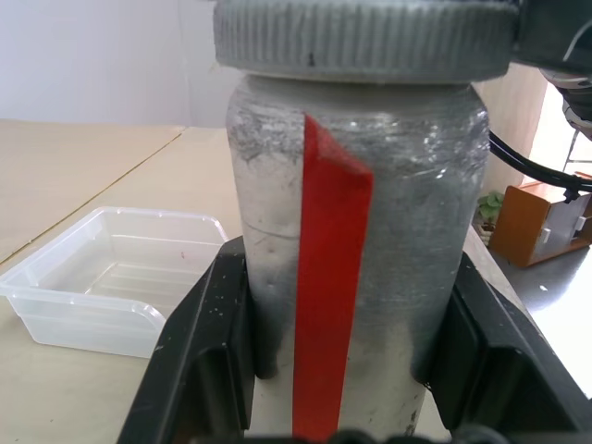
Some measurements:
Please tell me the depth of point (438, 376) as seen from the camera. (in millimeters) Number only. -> 72
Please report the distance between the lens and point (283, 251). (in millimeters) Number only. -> 60
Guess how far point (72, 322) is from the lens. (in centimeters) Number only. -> 19.1
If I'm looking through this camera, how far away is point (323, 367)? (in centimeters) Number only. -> 6.6
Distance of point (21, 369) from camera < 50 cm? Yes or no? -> yes
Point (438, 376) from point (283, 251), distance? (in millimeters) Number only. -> 42
